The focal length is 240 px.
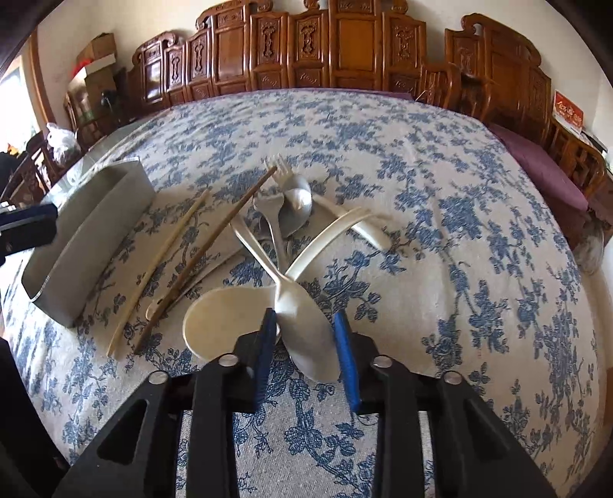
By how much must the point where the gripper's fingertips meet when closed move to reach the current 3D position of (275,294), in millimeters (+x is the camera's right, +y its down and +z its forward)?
(-19, -15, 9)

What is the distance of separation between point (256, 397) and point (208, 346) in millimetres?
67

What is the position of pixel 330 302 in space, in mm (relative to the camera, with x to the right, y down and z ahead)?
(17, 29, 151)

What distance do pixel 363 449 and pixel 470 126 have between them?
0.601 m

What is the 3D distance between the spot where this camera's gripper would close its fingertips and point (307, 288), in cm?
3.4

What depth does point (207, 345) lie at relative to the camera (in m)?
0.119

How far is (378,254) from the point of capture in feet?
0.565

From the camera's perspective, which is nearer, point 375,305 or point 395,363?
point 395,363

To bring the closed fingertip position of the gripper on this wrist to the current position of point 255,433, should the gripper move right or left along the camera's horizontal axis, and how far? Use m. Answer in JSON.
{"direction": "left", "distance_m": 0.029}

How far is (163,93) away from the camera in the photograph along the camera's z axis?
114.7cm

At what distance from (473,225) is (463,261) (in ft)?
0.176

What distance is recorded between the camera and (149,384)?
0.057 metres

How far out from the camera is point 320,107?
40.1 centimetres

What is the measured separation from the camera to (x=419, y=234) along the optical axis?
18.3cm

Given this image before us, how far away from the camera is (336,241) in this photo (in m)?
0.182

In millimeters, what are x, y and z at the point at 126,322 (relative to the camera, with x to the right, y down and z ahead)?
(-145, 52, 146)

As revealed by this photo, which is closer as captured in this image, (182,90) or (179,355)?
(179,355)

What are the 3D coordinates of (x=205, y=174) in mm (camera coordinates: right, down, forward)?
(-125, -105, 265)

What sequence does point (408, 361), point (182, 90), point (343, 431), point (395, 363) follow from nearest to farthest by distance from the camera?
point (395, 363), point (343, 431), point (408, 361), point (182, 90)

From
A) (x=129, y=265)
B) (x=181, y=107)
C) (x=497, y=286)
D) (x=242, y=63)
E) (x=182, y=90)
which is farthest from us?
(x=182, y=90)

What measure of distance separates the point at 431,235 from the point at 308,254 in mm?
109

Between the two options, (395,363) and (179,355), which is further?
(179,355)

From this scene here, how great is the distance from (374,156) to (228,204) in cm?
18.2

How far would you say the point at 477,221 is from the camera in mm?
188

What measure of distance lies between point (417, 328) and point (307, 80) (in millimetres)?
1275

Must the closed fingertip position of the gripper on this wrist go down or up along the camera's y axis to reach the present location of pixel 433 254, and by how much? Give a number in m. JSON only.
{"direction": "up", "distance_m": 0.039}

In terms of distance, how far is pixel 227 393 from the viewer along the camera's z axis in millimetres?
62
